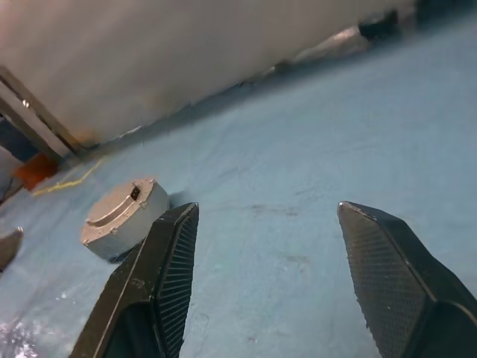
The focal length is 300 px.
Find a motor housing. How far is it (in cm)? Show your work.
Position in the image: (123, 224)
Endpoints: (90, 249), (156, 183)
Apparent span = √((156 − 90)² + (249 − 183)²) = 93 px
Real span ≈ 9.1 cm
Depth = focal length × real span ÷ apparent span = 300 × 9.1 ÷ 93 = 29.4 cm
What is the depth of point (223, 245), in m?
0.227
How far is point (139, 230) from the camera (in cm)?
28.5
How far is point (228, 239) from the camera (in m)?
0.229
